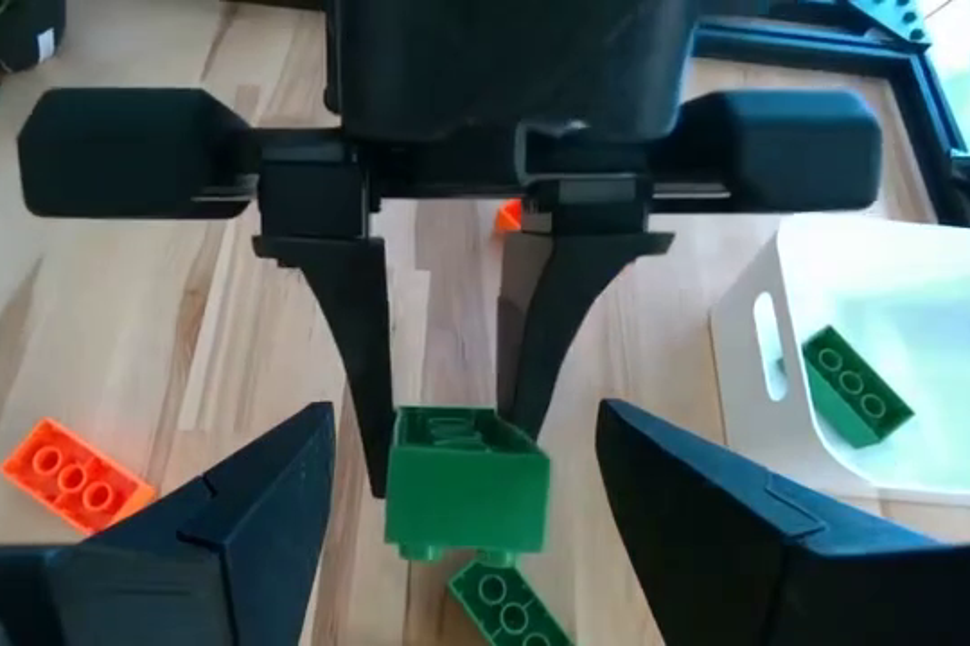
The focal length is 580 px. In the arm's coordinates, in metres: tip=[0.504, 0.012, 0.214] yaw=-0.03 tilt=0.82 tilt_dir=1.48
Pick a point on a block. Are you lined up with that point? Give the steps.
Block: at (464, 476)
Going straight down, the gripper lands at: (463, 438)
Error right in the picture: about 0.000 m
Error up in the picture: about -0.007 m
Picture right, in the arm's axes = (cos(yaw), sin(yaw)) = (cos(-0.03), sin(-0.03)) = (1.000, -0.030)
Picture up, in the arm's axes = (-sin(yaw), cos(yaw)) = (0.030, 1.000)
Move = error right * picture right + error up * picture up = 0.000 * (1.000, -0.030) + (-0.007) * (0.030, 1.000) = (0.000, -0.007) m
New position = tip + move = (0.504, 0.012) + (0.000, -0.007) = (0.504, 0.005) m
Distance to move = sqrt(0.000^2 + (-0.007)^2) = 0.007 m
Lined up (within 0.02 m)? 0.007 < 0.02, so yes
